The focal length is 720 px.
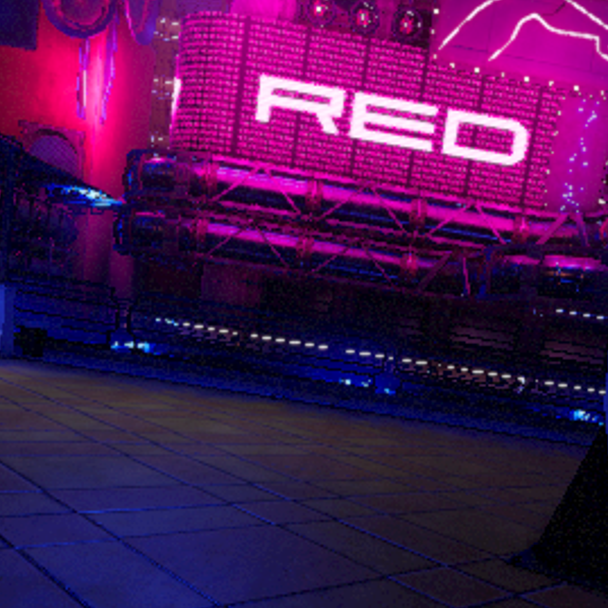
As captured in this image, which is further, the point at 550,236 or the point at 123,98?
the point at 123,98

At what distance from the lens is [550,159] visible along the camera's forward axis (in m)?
36.5

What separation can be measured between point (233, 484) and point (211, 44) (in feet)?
121

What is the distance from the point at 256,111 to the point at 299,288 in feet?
27.9

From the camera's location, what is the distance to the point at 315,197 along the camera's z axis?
36517 millimetres

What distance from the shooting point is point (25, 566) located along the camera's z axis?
9.40ft

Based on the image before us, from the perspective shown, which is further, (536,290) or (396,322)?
(396,322)

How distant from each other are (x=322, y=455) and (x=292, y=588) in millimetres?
3468

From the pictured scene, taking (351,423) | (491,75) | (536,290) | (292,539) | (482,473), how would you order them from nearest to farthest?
1. (292,539)
2. (482,473)
3. (351,423)
4. (536,290)
5. (491,75)

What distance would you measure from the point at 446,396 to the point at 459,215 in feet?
46.6

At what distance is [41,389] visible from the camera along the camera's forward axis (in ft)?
26.9

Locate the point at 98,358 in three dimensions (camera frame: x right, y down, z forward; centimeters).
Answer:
(-387, 119, 1486)

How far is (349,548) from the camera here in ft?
11.7

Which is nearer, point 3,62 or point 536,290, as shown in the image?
point 536,290

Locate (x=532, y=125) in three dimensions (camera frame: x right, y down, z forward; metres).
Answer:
(11.34, -8.43, 36.85)

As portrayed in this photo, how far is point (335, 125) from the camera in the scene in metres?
38.0

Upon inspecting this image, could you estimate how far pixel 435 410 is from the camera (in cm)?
1409

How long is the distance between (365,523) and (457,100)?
35.7 m

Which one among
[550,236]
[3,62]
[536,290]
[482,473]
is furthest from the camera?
[3,62]

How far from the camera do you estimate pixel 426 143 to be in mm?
37430

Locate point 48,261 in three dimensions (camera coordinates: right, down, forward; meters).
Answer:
(-13.99, -1.82, 45.02)

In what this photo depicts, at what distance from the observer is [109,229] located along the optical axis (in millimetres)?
52298

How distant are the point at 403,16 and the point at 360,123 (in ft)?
20.7
